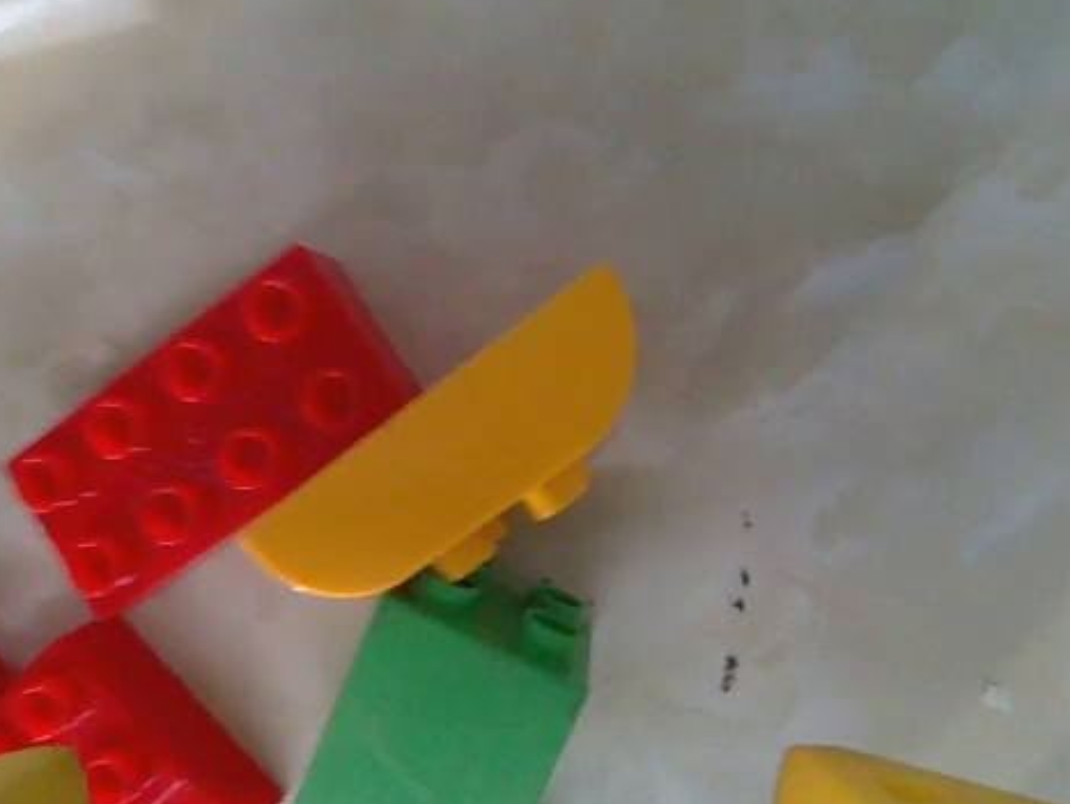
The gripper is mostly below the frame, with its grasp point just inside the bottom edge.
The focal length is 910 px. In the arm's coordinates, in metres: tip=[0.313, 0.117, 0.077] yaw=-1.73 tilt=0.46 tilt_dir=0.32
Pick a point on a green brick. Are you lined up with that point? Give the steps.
Green brick: pixel (453, 731)
Spot straight below the gripper: (483, 697)
Error right in the picture ≈ -0.004 m
Error up in the picture ≈ -0.005 m
Picture right, in the arm's axes = (cos(yaw), sin(yaw)) = (cos(-1.73), sin(-1.73)) = (-0.159, -0.987)
Picture up, in the arm's axes = (-sin(yaw), cos(yaw)) = (0.987, -0.159)
Move = error right × picture right + error up × picture up = -0.004 × (-0.159, -0.987) + (-0.005) × (0.987, -0.159) = (-0.004, 0.005) m
New position = tip + move = (0.313, 0.117) + (-0.004, 0.005) = (0.309, 0.122) m
Length of the move = √((-0.004)² + 0.005²) = 0.006 m
Lined up (within 0.02 m)? 0.006 < 0.02, so yes
